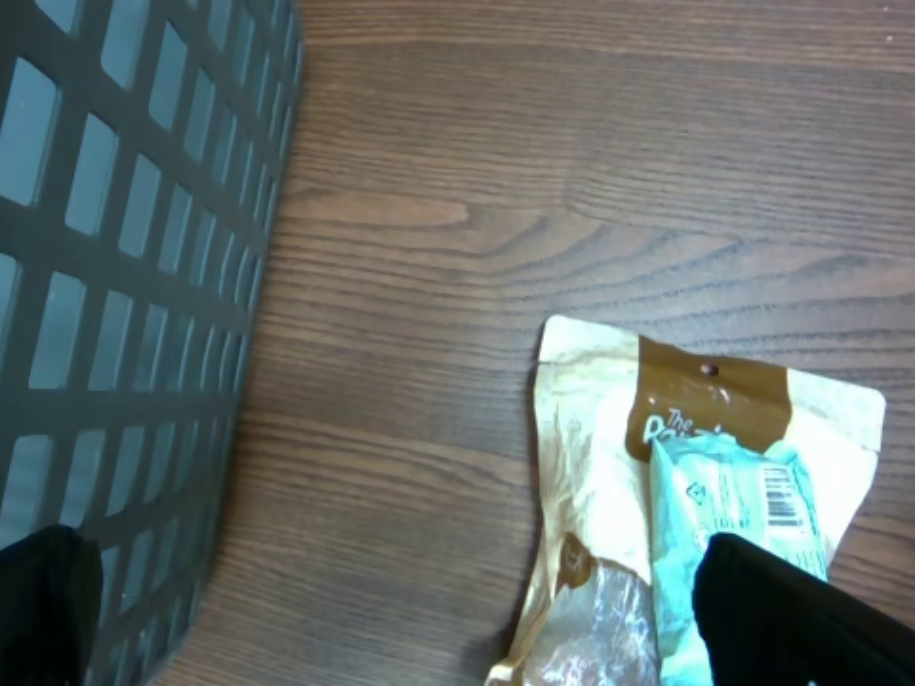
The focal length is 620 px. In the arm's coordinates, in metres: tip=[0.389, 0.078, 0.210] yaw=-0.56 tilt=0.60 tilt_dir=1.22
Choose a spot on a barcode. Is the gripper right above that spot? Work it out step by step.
Barcode: pixel (778, 484)
Going straight down, the gripper lands at: (443, 467)
Offset right in the picture ≈ 0.140 m
Offset up in the picture ≈ -0.003 m
Picture right, in the arm's axes = (cos(yaw), sin(yaw)) = (cos(-0.56), sin(-0.56)) = (0.847, -0.531)
Picture up, in the arm's axes = (-sin(yaw), cos(yaw)) = (0.531, 0.847)
Move = offset right * picture right + offset up * picture up = 0.140 * (0.847, -0.531) + (-0.003) * (0.531, 0.847) = (0.117, -0.077) m
Goal = tip + move = (0.389, 0.078) + (0.117, -0.077) = (0.506, 0.001) m
Distance to move = sqrt(0.117^2 + (-0.077)^2) = 0.140 m
Lined up (within 0.02 m)? 0.140 >= 0.02, so no
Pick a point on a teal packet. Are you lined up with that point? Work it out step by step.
Teal packet: pixel (729, 488)
Going straight down, the gripper lands at: (443, 467)
Offset right in the picture ≈ 0.117 m
Offset up in the picture ≈ -0.004 m
Picture right, in the arm's axes = (cos(yaw), sin(yaw)) = (cos(-0.56), sin(-0.56)) = (0.847, -0.531)
Picture up, in the arm's axes = (-sin(yaw), cos(yaw)) = (0.531, 0.847)
Move = offset right * picture right + offset up * picture up = 0.117 * (0.847, -0.531) + (-0.004) * (0.531, 0.847) = (0.097, -0.066) m
Goal = tip + move = (0.389, 0.078) + (0.097, -0.066) = (0.486, 0.012) m
Distance to move = sqrt(0.097^2 + (-0.066)^2) = 0.117 m
Lined up (within 0.02 m)? 0.117 >= 0.02, so no
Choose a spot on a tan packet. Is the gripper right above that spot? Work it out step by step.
Tan packet: pixel (626, 389)
Going straight down, the gripper lands at: (443, 467)
Offset right in the picture ≈ 0.082 m
Offset up in the picture ≈ 0.036 m
Picture right, in the arm's axes = (cos(yaw), sin(yaw)) = (cos(-0.56), sin(-0.56)) = (0.847, -0.531)
Picture up, in the arm's axes = (-sin(yaw), cos(yaw)) = (0.531, 0.847)
Move = offset right * picture right + offset up * picture up = 0.082 * (0.847, -0.531) + 0.036 * (0.531, 0.847) = (0.089, -0.013) m
Goal = tip + move = (0.389, 0.078) + (0.089, -0.013) = (0.478, 0.065) m
Distance to move = sqrt(0.089^2 + (-0.013)^2) = 0.090 m
Lined up (within 0.02 m)? 0.090 >= 0.02, so no
